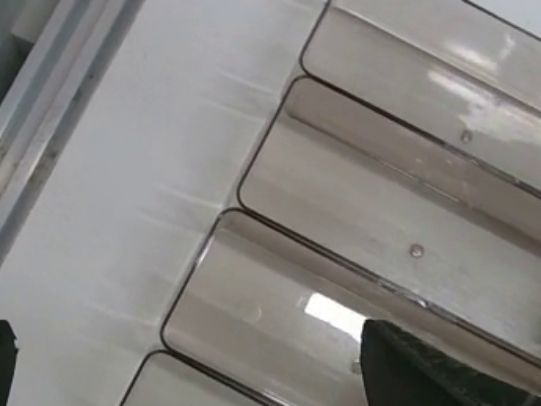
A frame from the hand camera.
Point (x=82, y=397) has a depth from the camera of 0.333 meters.
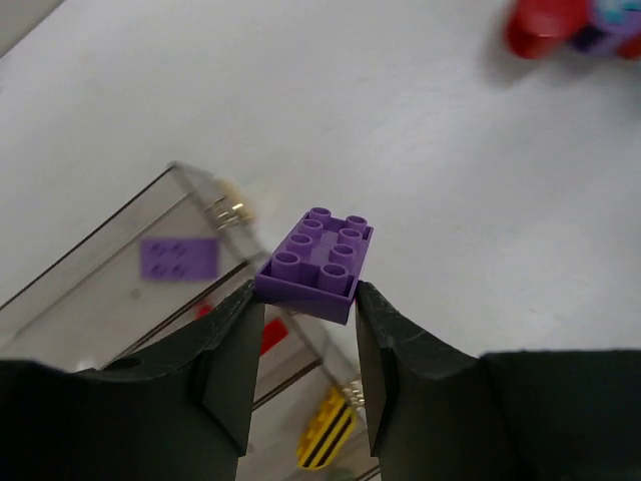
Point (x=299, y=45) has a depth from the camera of 0.297 meters.
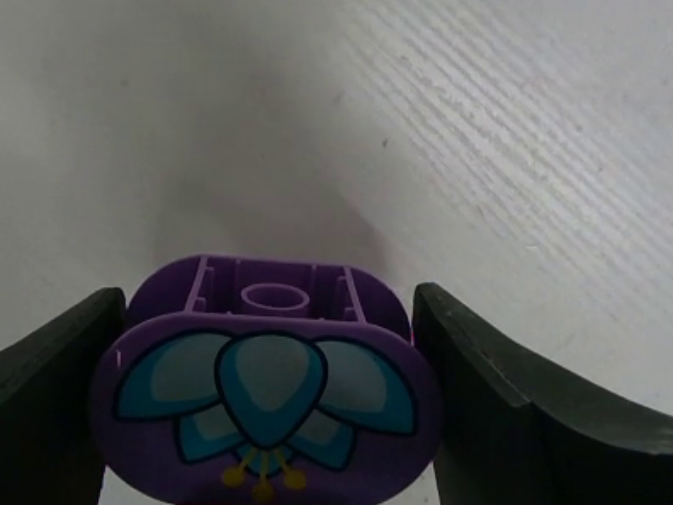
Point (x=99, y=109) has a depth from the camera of 0.157 meters.
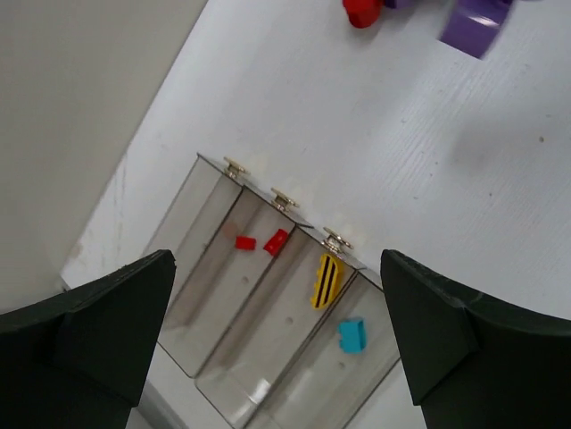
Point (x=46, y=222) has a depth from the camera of 0.528 meters.
